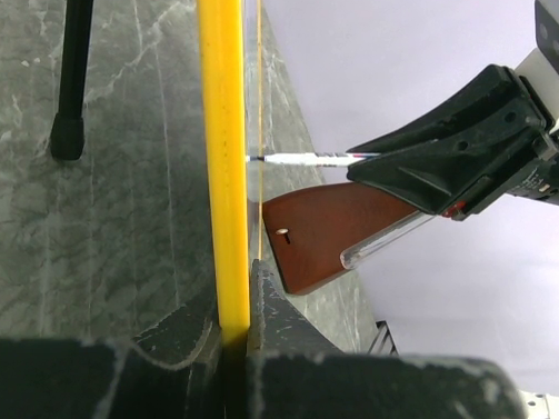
Seen from the camera, pixel <101, 299> lies at a depth of twenty-five centimetres.
In this image, the depth of pixel <93, 163> is roughly twenty-eight centimetres.
Of the two, pixel <136, 195> and pixel <115, 7>, the farther is pixel <115, 7>.
The distance of pixel <101, 299> from pixel <443, 167> is about twenty-four centimetres.
Between pixel <443, 167> and pixel <215, 68>, the one that comes first in depth is pixel <215, 68>.
The distance from pixel <115, 7> to pixel <215, 68> is thirty-five centimetres.
The distance between the lens and pixel <471, 180> is thirty-one centimetres.
